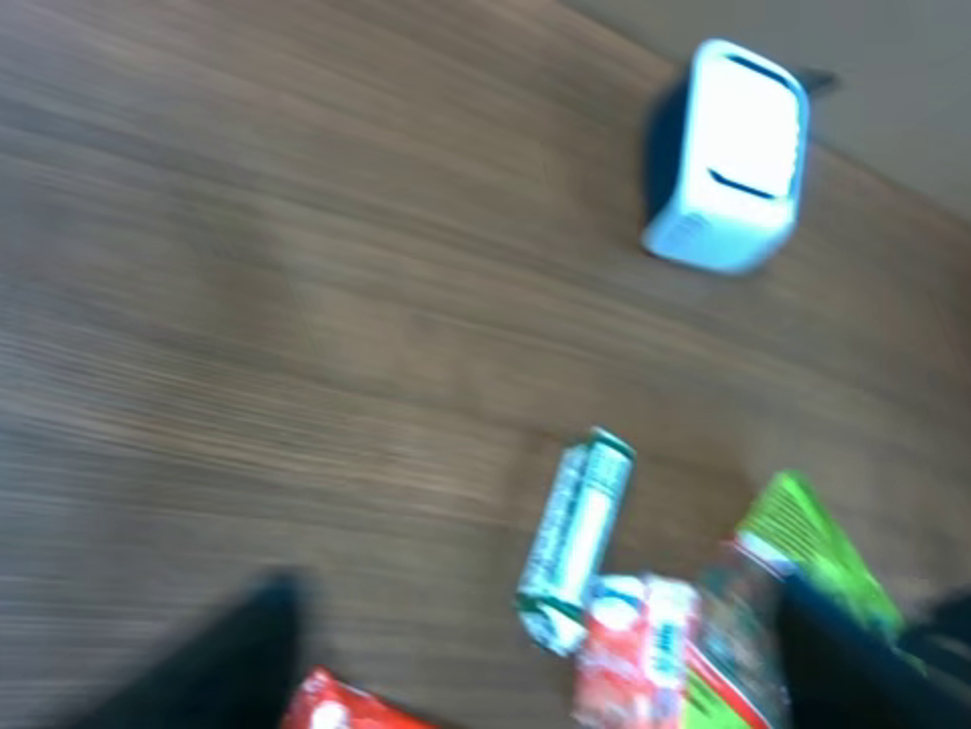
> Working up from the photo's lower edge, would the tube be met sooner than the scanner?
yes
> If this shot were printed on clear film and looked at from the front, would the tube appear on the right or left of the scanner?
left
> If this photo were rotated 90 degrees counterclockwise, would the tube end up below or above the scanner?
below
